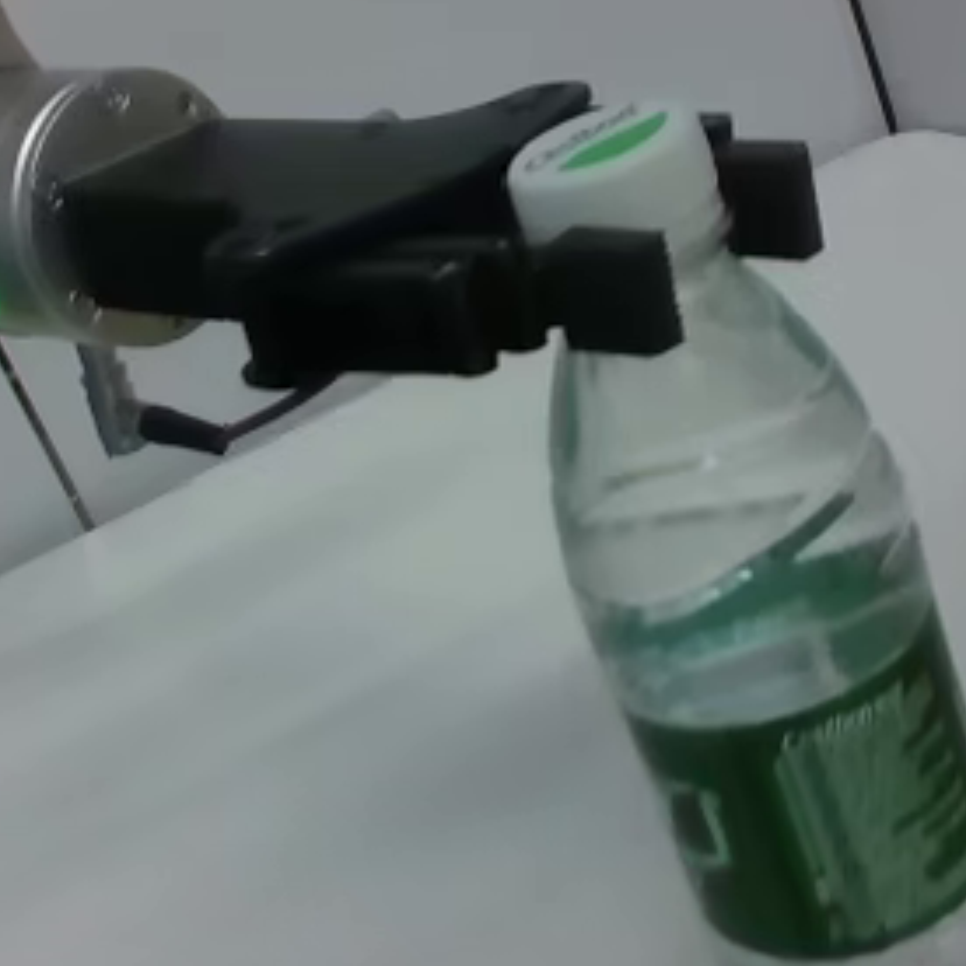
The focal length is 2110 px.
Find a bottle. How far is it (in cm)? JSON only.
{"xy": [799, 698], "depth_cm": 36.4}
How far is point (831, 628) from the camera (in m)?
0.36
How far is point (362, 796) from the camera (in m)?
0.60
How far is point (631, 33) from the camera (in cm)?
91.0
